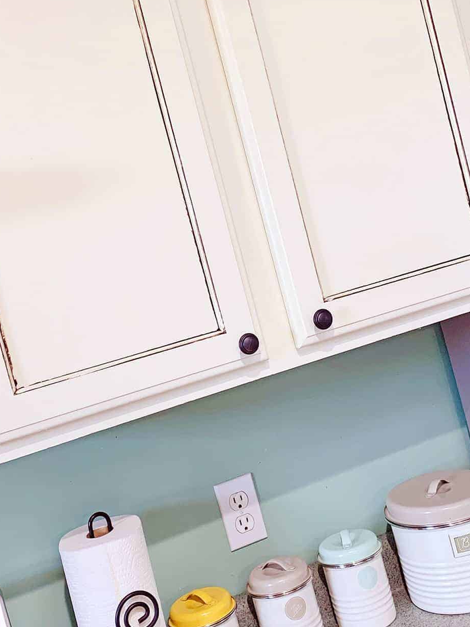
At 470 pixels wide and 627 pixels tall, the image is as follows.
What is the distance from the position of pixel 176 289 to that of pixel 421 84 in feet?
1.82

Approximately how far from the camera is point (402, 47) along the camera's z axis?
47.6 inches

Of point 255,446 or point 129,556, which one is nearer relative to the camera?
point 129,556

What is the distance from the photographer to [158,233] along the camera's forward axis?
1042 millimetres

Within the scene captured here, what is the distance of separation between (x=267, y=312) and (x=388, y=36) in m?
0.51

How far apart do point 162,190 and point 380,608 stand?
2.81ft

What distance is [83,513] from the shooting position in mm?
1298

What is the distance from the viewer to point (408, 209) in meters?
1.19

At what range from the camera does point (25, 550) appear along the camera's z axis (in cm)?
125

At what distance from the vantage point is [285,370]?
3.71 ft

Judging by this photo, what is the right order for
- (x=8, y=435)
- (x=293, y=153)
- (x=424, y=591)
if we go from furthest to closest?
(x=424, y=591)
(x=293, y=153)
(x=8, y=435)

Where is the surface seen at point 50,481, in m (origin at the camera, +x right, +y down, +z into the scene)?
(-0.33, 0.30, 1.28)

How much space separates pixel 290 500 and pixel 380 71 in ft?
2.70

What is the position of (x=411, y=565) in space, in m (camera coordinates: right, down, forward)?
(0.33, 0.47, 1.35)

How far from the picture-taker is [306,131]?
3.71ft

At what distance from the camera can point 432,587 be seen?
4.35ft

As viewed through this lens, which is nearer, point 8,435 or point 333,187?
point 8,435

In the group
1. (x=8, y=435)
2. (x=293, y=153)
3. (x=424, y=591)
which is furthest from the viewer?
(x=424, y=591)

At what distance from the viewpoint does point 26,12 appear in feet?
3.27

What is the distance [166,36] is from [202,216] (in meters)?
0.27

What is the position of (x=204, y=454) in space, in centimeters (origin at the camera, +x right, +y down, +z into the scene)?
(-6, 27, 139)

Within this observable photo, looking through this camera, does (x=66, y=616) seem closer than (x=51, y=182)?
No

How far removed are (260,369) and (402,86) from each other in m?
0.53
